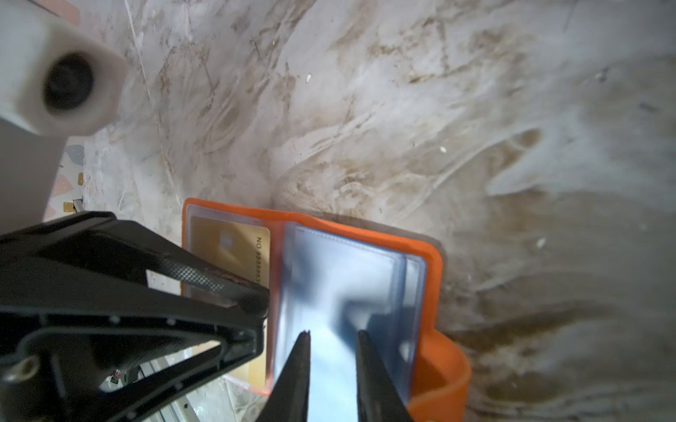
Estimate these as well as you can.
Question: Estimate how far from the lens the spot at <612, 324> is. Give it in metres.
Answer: 0.064 metres

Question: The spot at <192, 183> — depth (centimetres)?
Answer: 19.6 centimetres

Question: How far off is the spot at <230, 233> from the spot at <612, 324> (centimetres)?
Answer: 14.6 centimetres

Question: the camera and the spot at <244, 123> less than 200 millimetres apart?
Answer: yep

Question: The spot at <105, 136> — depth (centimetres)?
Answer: 34.2 centimetres

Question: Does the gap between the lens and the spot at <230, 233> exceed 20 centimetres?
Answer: nope

